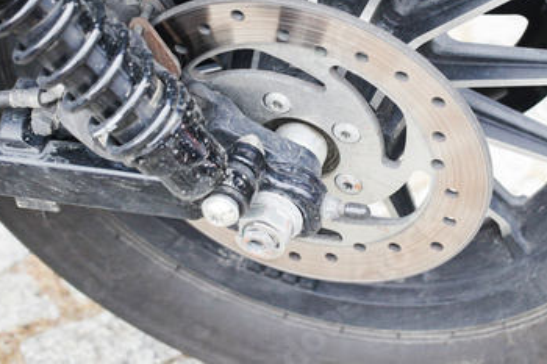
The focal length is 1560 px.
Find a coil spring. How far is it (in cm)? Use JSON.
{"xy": [107, 77], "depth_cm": 108.2}
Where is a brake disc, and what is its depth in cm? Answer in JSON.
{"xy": [355, 122], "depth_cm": 123.1}
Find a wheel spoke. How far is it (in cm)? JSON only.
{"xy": [502, 64], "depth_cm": 126.4}
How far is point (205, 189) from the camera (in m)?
1.165
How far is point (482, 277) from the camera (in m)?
1.348
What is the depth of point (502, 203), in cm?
135.3
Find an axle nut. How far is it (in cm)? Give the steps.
Location: (269, 225)
Endpoints: (250, 255), (286, 199)
Size in pixels = √((286 − 250)² + (255 − 199)²) = 67 px
Actual size ≈ 5.2 cm
Depth = focal length × actual size / size in pixels = 1560 × 5.2 / 67 = 121.1 cm
